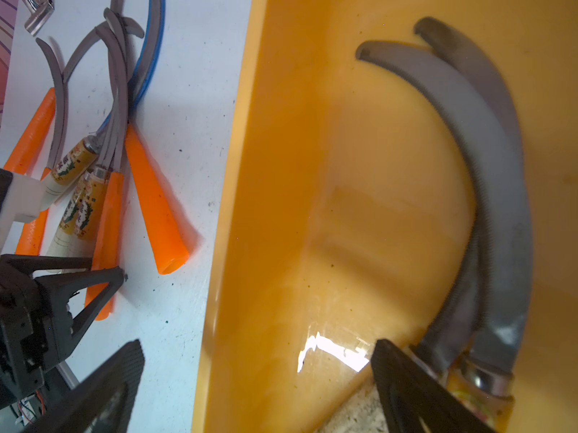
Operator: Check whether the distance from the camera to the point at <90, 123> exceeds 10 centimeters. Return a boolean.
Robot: True
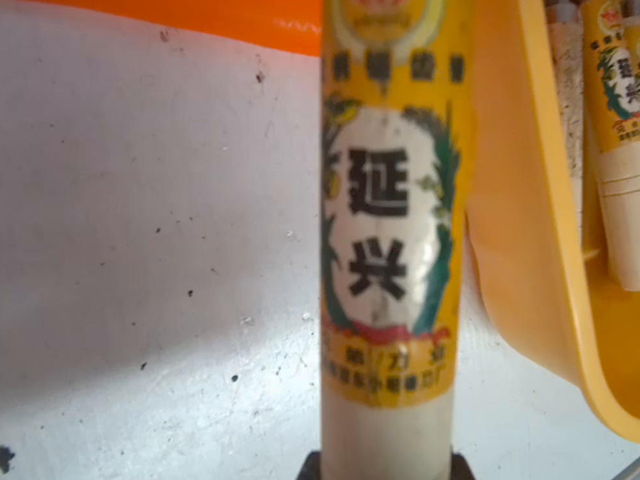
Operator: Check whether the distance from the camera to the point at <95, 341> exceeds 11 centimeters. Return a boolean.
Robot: True
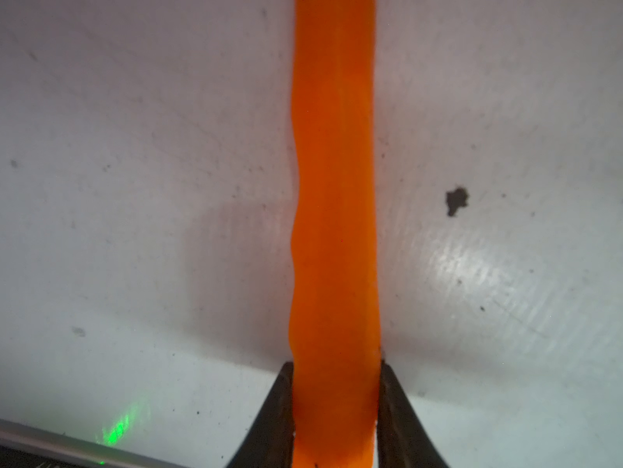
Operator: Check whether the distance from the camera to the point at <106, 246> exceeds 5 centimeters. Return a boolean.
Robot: True
